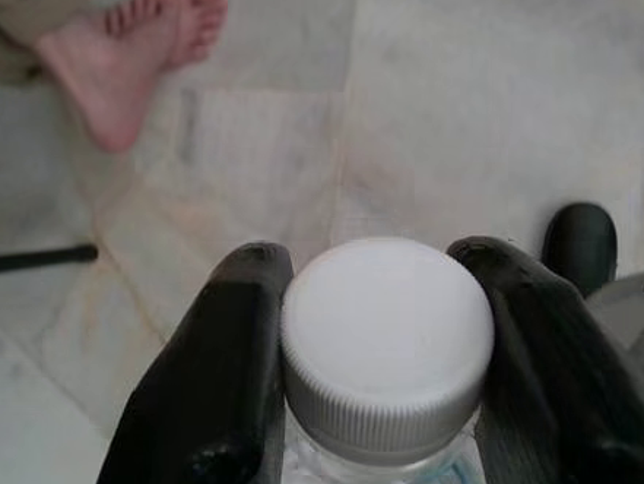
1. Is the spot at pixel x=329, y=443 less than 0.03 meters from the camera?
no
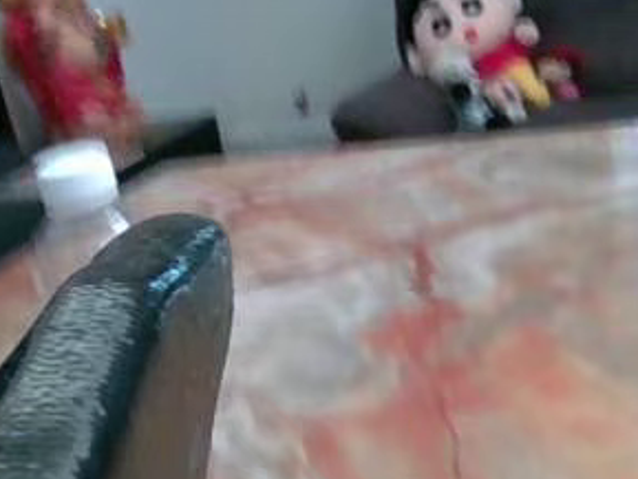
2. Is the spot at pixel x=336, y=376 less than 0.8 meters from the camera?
yes
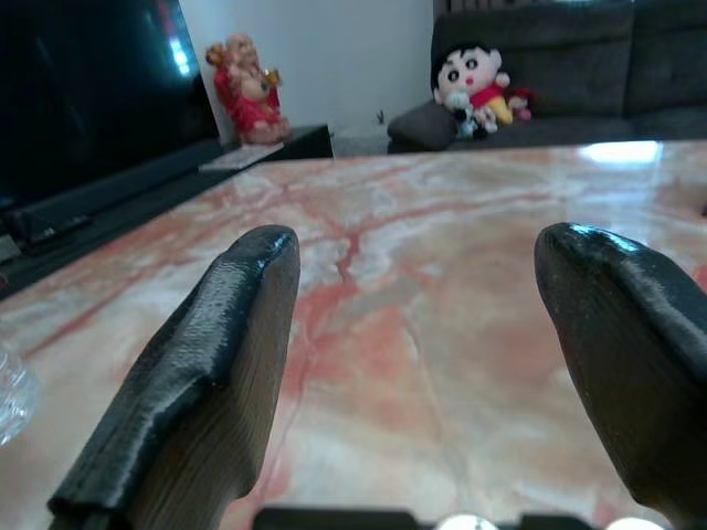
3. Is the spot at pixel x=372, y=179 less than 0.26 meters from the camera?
no
